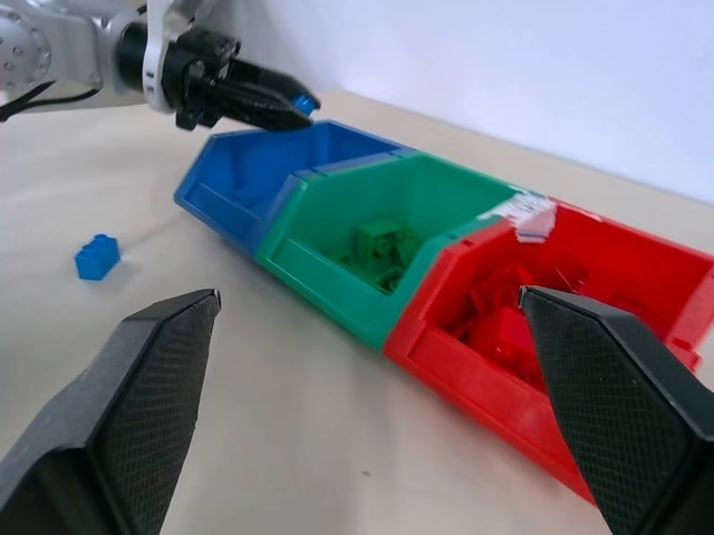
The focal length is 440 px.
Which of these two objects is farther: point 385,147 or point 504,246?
point 385,147

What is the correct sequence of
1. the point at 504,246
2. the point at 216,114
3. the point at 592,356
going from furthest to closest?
the point at 216,114 > the point at 504,246 > the point at 592,356

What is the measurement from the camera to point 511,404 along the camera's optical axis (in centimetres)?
20.5

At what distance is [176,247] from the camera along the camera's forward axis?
35.1 centimetres

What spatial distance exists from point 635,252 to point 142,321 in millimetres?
303

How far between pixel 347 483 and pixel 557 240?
217mm

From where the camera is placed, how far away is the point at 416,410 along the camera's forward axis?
9.05 inches

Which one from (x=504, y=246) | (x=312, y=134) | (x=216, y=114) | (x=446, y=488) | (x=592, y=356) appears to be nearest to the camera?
(x=592, y=356)

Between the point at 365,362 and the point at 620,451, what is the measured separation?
0.20m

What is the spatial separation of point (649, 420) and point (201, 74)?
0.34m

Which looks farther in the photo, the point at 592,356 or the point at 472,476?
the point at 472,476

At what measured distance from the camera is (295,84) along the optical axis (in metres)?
0.34

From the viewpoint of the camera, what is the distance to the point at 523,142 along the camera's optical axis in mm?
717

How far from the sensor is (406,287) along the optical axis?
0.790ft

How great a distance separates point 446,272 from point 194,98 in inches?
9.08

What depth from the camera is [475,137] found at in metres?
0.73

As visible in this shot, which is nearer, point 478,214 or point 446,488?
point 446,488

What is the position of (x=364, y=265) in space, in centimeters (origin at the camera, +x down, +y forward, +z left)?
(0.0, 34.2, -1.0)

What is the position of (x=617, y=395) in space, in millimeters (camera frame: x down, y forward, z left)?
(20, 68, -41)

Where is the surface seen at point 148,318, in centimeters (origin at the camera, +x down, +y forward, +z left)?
(0.9, 7.5, 3.5)

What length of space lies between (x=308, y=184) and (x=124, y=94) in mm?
174

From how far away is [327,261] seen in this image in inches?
10.77

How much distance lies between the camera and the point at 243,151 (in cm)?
38.5
